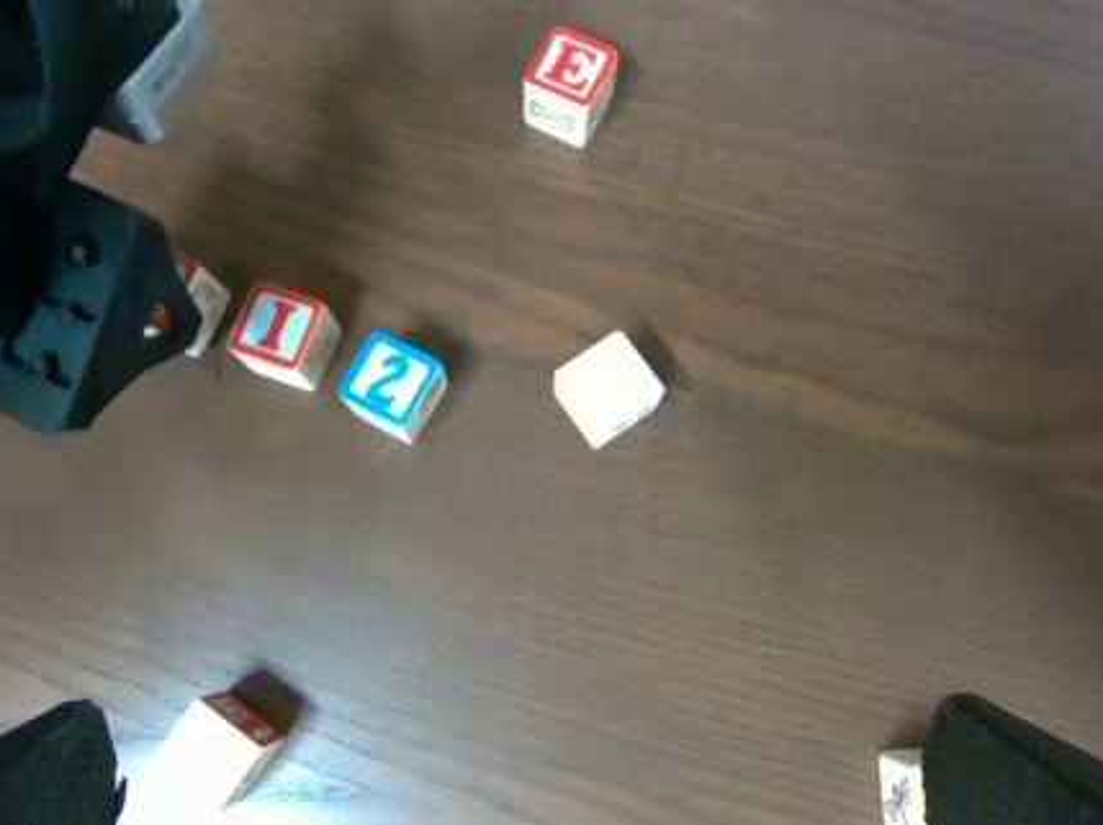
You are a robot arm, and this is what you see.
For it to be horizontally centred in the picture, the small block at pixel (901,762) would have to travel to the left.
The side of the image the cube at pixel (392,389) must move toward to reach the small block at pixel (901,762) is the right.
Toward the small block at pixel (901,762), the cube at pixel (392,389) must move in the image in this vertical direction: down.
